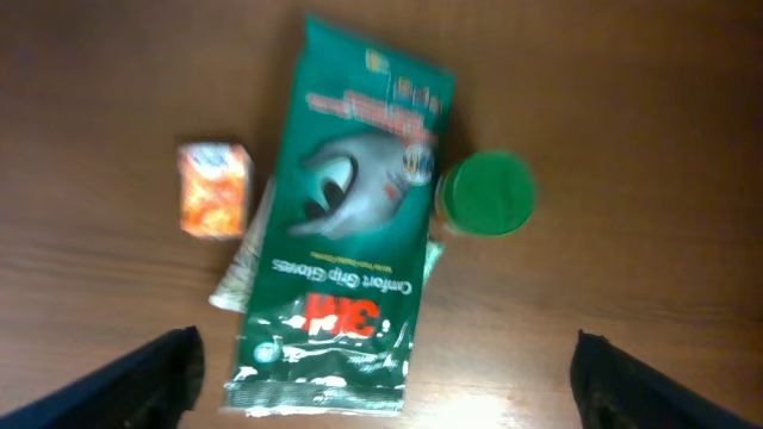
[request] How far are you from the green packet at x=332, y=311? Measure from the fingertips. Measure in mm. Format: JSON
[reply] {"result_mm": 204}
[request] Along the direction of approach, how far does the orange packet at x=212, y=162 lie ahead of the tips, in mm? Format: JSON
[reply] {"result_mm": 238}
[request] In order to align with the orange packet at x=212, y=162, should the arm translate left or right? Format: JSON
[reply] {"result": "left"}
